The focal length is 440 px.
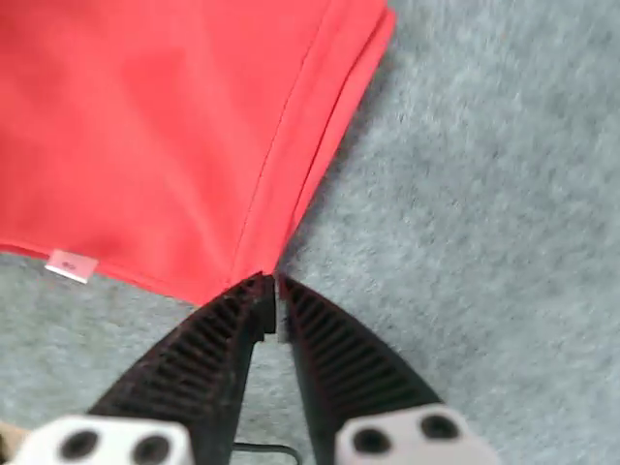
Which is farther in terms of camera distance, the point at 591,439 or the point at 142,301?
the point at 591,439

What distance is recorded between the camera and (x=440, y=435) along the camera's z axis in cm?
7.8

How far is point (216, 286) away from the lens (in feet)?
0.673

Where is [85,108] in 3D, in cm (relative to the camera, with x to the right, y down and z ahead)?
(-9.0, -4.9, 18.2)

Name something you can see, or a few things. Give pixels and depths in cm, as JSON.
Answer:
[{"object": "small white tag", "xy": [72, 264], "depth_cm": 19.7}]

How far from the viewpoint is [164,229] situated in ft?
0.646

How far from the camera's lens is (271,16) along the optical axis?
0.175m

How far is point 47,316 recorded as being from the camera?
0.215 metres

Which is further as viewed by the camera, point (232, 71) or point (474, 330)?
point (474, 330)

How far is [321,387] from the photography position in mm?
91

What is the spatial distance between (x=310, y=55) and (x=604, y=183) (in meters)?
0.158

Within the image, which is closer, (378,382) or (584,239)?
(378,382)

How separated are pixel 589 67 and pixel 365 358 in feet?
0.602

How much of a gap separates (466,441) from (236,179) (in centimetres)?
14.2

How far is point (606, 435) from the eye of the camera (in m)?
0.277

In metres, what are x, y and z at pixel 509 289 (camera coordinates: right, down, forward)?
(0.108, 0.032, 0.233)

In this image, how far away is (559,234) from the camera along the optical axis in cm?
22.4

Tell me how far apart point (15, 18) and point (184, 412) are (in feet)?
0.576
